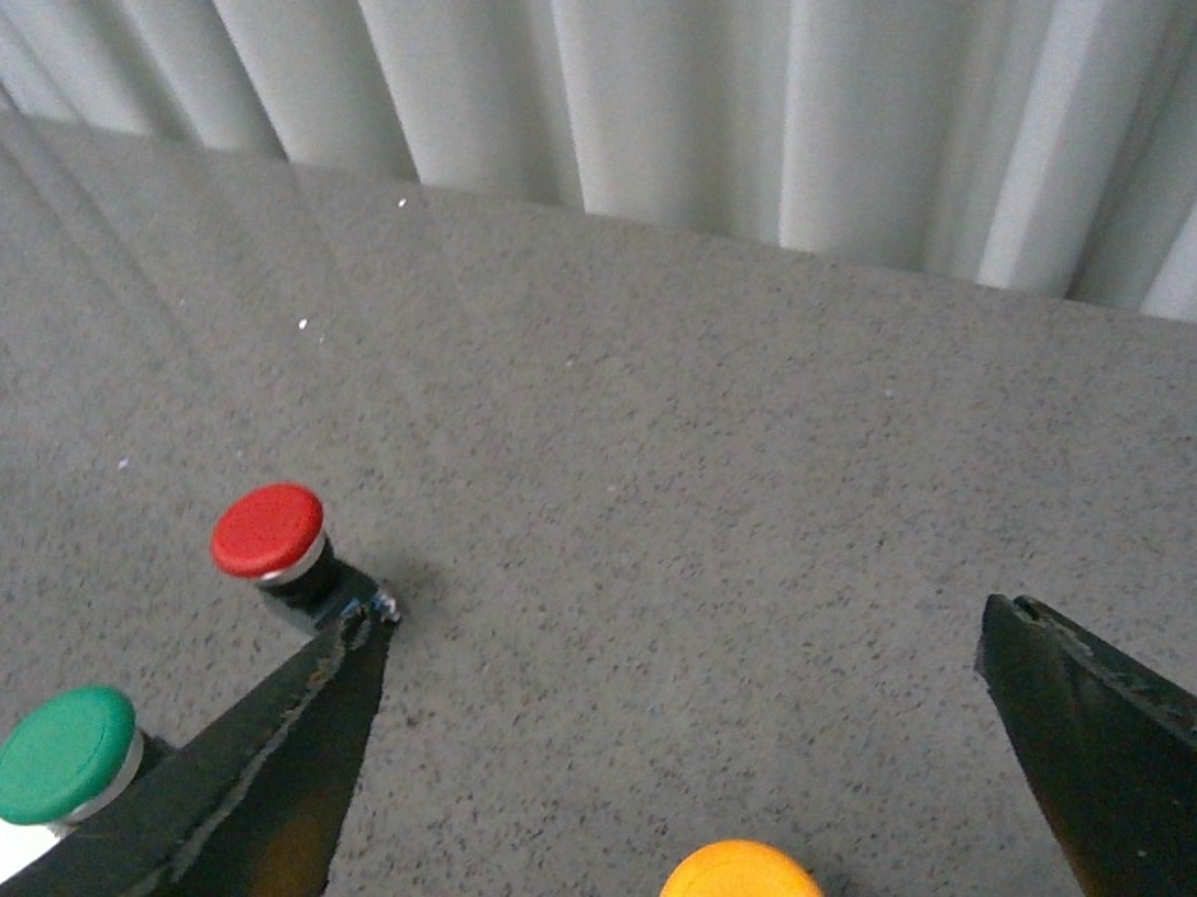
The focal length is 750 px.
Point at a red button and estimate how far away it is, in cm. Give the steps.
Position in the image: (272, 524)
Edges: (213, 558), (320, 504)
Span in the image = √((320 - 213)² + (558 - 504)²) = 120 px
Real span ≈ 3.7 cm
Distance from the camera = focal length × real span / span in the image = 750 × 3.7 / 120 = 23.1 cm
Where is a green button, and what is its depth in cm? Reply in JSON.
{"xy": [64, 755], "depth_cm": 19.9}
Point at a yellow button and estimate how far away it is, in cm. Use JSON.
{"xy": [730, 868], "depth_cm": 16.5}
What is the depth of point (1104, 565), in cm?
28.5
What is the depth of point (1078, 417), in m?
0.335
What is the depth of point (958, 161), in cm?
41.8
